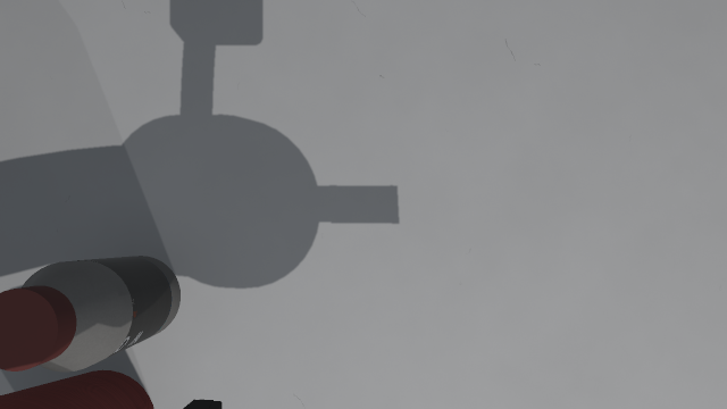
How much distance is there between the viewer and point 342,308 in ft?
0.99

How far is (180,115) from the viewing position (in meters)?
0.31

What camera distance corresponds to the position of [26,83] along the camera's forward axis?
0.31 metres

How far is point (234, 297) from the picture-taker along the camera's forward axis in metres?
0.30

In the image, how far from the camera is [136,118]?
0.31 meters

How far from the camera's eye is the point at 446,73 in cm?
31.4

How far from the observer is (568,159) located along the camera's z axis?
12.26 inches

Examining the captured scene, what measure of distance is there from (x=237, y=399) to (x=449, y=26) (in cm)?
25.1

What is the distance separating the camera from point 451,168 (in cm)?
31.0

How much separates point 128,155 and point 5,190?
74 millimetres

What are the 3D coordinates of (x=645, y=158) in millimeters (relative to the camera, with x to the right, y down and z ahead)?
(168, -27, 312)

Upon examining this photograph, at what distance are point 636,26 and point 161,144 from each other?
294 mm

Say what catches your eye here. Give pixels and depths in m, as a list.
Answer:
- bottle (85, 311): 0.211 m

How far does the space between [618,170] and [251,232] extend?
0.22 metres

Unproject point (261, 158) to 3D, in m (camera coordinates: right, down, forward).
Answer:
(-0.060, -0.027, 0.308)
